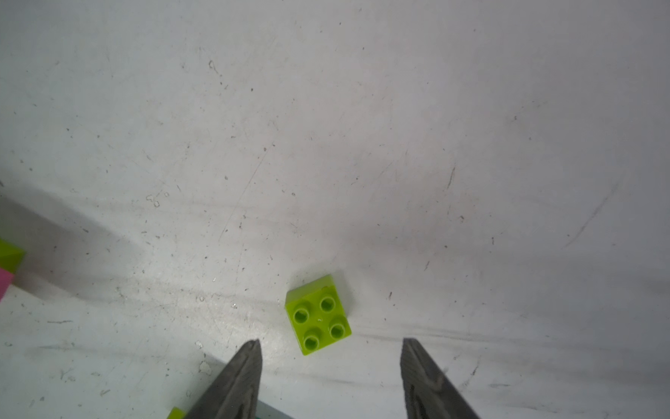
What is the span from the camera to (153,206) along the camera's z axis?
151mm

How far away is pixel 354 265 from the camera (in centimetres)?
16.9

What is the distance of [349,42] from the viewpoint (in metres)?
0.164

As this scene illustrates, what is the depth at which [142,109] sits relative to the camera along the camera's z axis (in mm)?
149

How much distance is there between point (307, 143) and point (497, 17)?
15.6cm

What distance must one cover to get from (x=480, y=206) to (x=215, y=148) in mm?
181

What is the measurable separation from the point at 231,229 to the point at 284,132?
6.6 cm

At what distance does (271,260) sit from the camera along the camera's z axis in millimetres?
161

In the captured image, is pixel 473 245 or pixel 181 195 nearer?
pixel 181 195

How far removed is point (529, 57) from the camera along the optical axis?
7.17 inches

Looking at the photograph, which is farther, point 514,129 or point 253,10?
point 514,129

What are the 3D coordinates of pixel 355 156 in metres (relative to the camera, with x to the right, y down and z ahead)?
(0.013, -0.032, 0.167)

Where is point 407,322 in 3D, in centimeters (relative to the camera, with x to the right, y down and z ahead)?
(5.0, 7.3, 17.6)

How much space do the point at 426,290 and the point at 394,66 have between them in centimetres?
14.3

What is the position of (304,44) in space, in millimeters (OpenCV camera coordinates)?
(-19, -97, 160)

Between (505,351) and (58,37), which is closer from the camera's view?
(58,37)

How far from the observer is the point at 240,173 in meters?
0.157

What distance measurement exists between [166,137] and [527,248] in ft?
0.829

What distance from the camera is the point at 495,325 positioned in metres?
0.185

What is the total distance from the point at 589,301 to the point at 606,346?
3.8 cm

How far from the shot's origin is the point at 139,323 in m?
0.152
